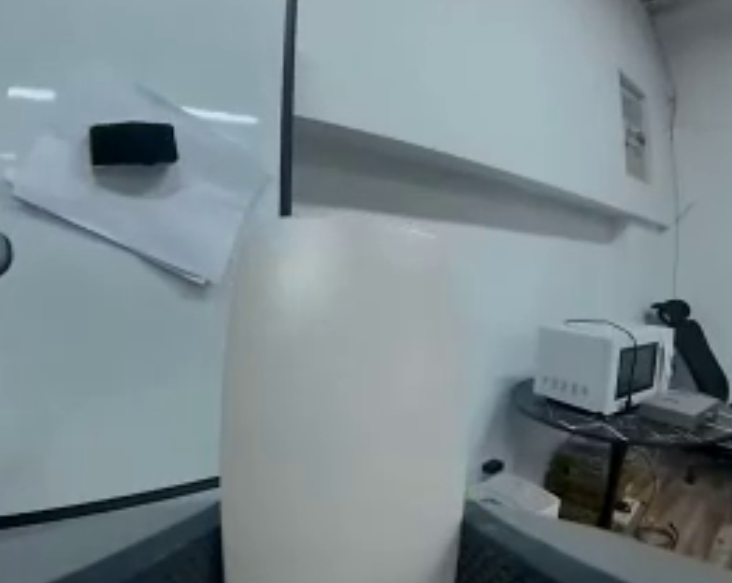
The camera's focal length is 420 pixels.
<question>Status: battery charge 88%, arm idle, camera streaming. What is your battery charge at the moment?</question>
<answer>My battery charge is 88%.</answer>
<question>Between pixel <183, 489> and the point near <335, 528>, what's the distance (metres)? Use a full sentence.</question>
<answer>The real-world distance between pixel <183, 489> and the point near <335, 528> is approximately 0.628 m.</answer>
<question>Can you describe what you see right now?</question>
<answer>I see a large, smooth, pale object close in front of me, with a whiteboard holding papers under a black block on the left, and a white microwave-like appliance on a dark round table against a white wall on the right.</answer>
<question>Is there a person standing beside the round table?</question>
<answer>No, nobody is standing beside the table.</answer>
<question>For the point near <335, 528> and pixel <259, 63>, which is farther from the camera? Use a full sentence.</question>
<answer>Depth comparison of the point near <335, 528> and pixel <259, 63>: the farther is pixel <259, 63>.</answer>
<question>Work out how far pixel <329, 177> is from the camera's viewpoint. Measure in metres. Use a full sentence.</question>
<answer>Pixel <329, 177> is at a depth of 1.068 m.</answer>
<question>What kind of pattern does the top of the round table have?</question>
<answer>Dark with pale, marble-like streaks</answer>
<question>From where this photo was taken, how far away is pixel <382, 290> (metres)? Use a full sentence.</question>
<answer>The camera sees pixel <382, 290> at a depth of 0.077 m.</answer>
